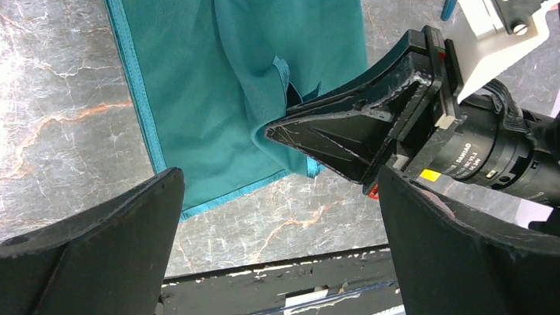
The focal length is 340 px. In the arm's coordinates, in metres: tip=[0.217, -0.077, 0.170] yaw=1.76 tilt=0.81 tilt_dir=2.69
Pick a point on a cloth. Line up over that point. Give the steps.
Cloth: at (235, 12)
Going straight down, the gripper lands at: (177, 109)
Error right in the image ~ 0.055 m
Error up in the image ~ 0.077 m
Image right, in the arm's axes = (cos(yaw), sin(yaw)) = (cos(1.76), sin(1.76)) = (-0.188, 0.982)
Image up, in the arm's axes = (-sin(yaw), cos(yaw)) = (-0.982, -0.188)
Move = error right * image right + error up * image up = 0.055 * (-0.188, 0.982) + 0.077 * (-0.982, -0.188) = (-0.086, 0.040) m
Goal = tip + move = (0.217, -0.077) + (-0.086, 0.040) = (0.131, -0.037) m
Length of the move = sqrt((-0.086)**2 + 0.040**2) = 0.095 m
Lined up already (within 0.02 m)? 0.095 >= 0.02, so no
